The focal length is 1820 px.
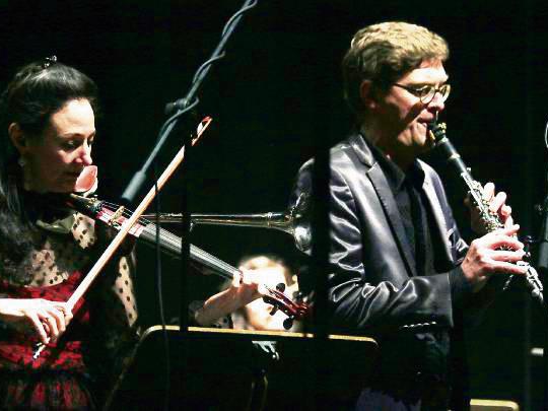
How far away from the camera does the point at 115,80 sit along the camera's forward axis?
735cm

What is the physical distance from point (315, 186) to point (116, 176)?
376 centimetres

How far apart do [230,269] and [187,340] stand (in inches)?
35.9

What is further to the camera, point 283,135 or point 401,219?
point 283,135

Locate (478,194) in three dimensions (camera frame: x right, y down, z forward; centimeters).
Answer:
(61, -3, 545)

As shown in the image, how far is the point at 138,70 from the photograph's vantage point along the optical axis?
290 inches

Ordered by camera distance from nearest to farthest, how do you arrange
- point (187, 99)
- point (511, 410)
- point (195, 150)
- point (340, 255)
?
point (187, 99), point (340, 255), point (511, 410), point (195, 150)

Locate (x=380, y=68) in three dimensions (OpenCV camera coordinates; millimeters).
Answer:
(312, -403, 5350)

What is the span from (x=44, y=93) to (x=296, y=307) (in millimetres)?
984

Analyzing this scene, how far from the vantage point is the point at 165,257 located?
735cm

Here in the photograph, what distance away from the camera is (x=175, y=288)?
753 cm

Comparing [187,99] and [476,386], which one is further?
[476,386]

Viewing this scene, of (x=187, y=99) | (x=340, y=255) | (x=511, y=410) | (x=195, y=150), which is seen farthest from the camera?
(x=195, y=150)

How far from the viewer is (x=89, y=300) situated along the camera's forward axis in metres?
5.35

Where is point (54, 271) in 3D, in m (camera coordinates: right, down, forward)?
(-0.63, 0.19, 5.24)

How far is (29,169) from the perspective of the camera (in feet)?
17.5

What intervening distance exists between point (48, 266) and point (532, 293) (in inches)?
54.5

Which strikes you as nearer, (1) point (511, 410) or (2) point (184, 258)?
(2) point (184, 258)

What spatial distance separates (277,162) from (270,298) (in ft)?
8.63

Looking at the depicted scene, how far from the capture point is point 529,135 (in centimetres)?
765

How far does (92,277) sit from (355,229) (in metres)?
0.74

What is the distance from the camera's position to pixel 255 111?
7.52 metres

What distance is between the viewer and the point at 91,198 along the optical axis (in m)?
5.32
